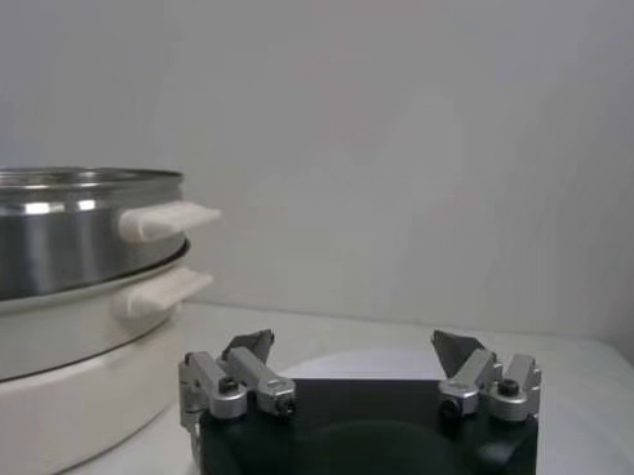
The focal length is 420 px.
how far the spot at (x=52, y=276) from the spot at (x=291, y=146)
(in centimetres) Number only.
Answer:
38.5
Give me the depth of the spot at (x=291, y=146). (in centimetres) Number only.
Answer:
61.4
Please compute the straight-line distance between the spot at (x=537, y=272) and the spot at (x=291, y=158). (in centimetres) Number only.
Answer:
38.3
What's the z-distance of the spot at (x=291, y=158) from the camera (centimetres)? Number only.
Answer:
61.7
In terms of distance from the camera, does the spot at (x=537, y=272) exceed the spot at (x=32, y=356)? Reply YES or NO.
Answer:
YES
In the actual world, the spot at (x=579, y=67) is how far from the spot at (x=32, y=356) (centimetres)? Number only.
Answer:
63.3
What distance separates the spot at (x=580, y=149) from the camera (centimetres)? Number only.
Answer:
52.5
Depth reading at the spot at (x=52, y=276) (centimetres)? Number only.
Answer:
29.3
